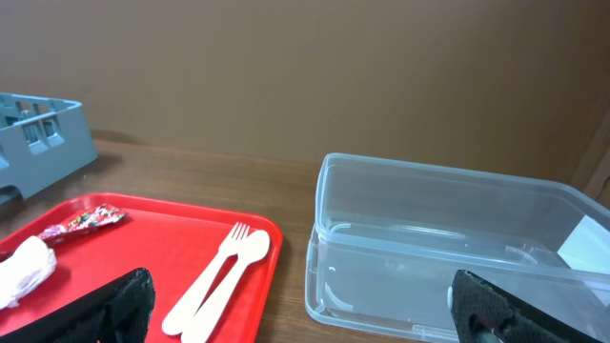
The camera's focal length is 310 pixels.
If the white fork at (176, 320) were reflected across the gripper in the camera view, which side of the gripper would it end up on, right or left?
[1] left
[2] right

[2] right

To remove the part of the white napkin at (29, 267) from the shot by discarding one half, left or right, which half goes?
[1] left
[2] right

[1] left

